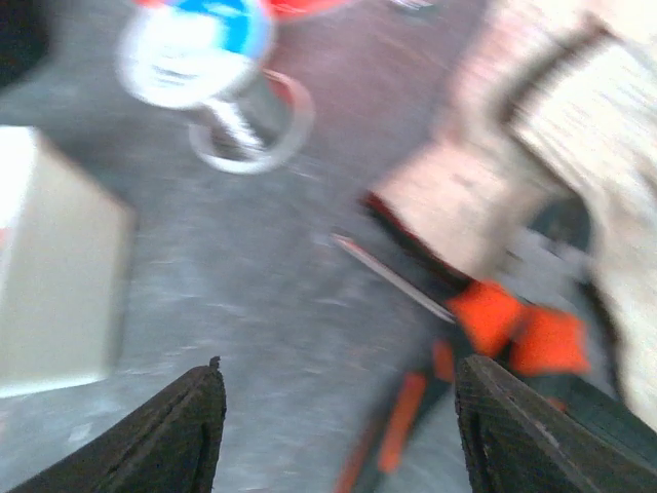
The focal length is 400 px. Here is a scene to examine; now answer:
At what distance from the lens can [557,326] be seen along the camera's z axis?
13.0 centimetres

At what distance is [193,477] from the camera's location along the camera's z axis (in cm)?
8.3

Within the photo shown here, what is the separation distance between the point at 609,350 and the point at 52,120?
0.338 metres

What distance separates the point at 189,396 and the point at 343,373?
0.108 metres

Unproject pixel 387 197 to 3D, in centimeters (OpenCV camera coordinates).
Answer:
(2.9, -2.3, 17.9)

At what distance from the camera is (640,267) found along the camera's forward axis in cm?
13.8

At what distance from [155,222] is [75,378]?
0.285 ft

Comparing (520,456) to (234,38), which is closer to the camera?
(520,456)

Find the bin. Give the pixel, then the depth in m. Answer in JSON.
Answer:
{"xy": [51, 267], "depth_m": 0.171}

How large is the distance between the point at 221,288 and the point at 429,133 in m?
0.129

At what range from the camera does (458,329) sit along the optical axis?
140 mm

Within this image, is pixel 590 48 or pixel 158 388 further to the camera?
pixel 158 388

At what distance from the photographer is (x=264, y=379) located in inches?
7.31

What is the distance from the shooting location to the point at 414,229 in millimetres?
170

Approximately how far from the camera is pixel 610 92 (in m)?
0.154

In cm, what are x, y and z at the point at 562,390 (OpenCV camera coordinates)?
(7.8, 4.5, 13.0)

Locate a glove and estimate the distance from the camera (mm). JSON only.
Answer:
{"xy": [575, 123], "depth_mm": 152}

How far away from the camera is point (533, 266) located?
134 mm

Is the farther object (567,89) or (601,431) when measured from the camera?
(567,89)
